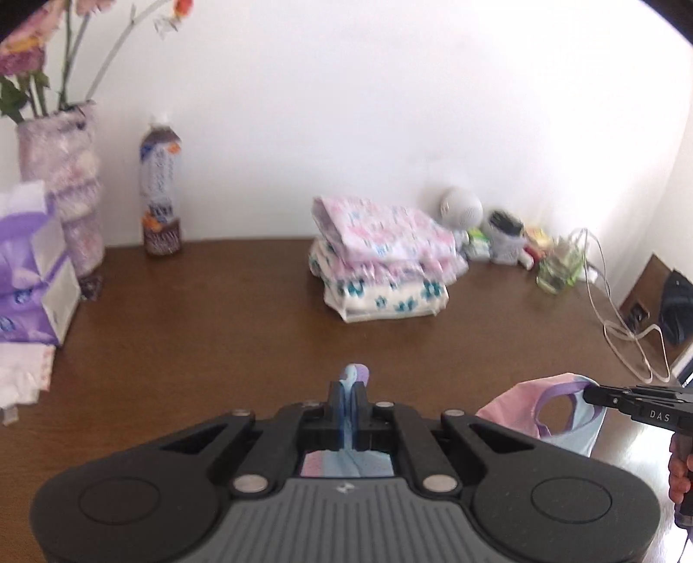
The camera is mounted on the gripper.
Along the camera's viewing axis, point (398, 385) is 0.340 m out.
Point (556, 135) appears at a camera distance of 0.560 m.
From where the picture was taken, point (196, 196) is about 0.438 m away.
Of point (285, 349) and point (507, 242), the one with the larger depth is point (507, 242).
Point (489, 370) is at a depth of 0.387 m.
